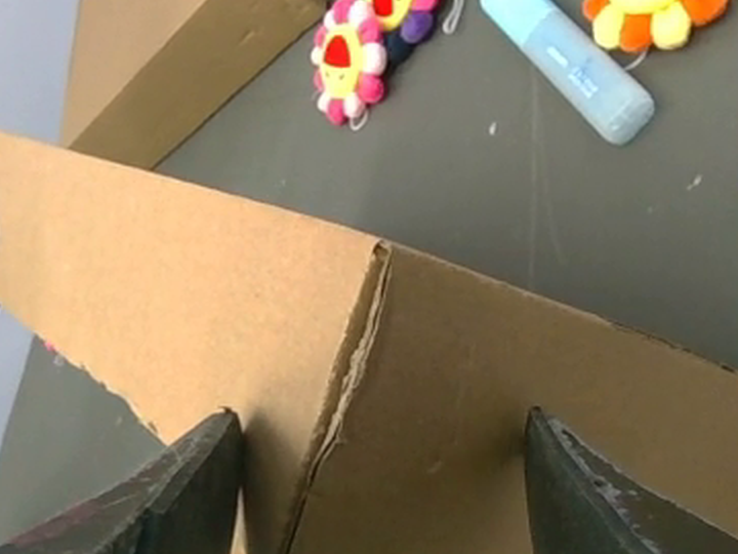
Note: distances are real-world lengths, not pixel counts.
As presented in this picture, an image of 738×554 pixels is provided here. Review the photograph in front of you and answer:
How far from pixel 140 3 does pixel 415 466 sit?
555mm

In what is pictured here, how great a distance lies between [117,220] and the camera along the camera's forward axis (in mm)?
208

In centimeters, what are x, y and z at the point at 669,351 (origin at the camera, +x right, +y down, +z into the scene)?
(6.5, 1.6, 17.1)

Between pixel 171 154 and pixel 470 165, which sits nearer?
pixel 470 165

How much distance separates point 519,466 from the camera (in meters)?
0.148

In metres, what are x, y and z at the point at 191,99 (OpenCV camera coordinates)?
(-0.127, -0.127, 0.592)

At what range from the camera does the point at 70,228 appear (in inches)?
9.29

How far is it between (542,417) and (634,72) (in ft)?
0.738

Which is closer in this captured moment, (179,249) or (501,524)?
(501,524)

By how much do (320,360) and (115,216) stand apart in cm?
10.6

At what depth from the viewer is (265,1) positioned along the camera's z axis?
20.26 inches

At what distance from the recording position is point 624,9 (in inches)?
12.52

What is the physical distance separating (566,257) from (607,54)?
0.085m

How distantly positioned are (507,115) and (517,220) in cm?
5.5

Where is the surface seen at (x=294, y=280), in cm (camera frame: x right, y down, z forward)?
(-1.2, 0.1, 13.7)

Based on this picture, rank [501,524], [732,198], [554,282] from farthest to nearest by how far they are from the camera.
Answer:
[554,282] > [732,198] > [501,524]

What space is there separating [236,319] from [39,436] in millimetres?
606

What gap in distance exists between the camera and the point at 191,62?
561 millimetres

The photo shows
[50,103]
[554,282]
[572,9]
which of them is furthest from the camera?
[50,103]

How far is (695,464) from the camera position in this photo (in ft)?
0.615

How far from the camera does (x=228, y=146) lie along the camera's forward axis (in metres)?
0.574

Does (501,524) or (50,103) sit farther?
(50,103)

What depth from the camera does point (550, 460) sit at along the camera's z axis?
0.124m
